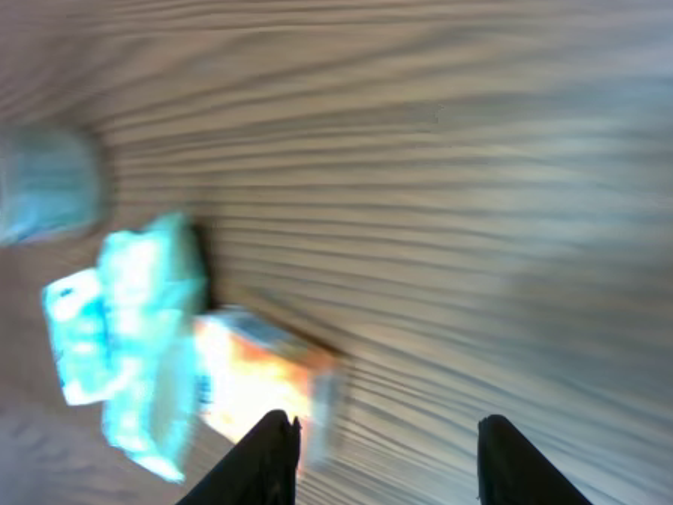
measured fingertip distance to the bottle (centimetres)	25.0
